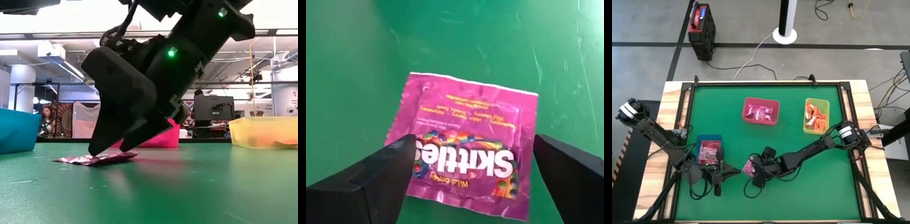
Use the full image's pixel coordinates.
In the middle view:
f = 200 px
Need depth of the magenta-pink candy packet near (471, 146) from the camera.
1) 7 centimetres 2) 4 centimetres 3) 3 centimetres 4) 10 centimetres
4
